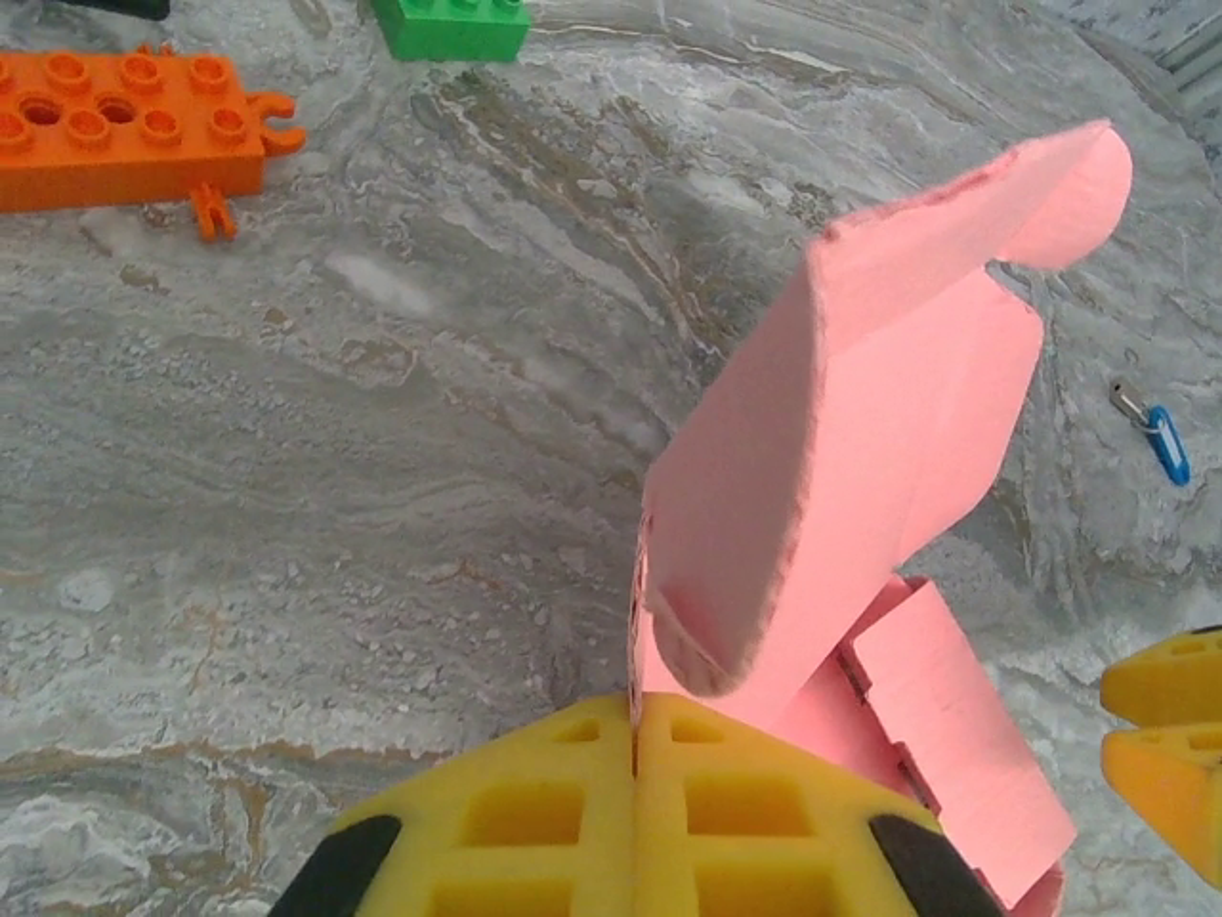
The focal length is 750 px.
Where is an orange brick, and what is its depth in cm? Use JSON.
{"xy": [125, 125], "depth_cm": 19.1}
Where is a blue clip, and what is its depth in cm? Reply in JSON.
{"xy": [1156, 440], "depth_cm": 42.4}
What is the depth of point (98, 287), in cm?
19.4
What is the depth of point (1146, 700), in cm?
25.5
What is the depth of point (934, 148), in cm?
40.9
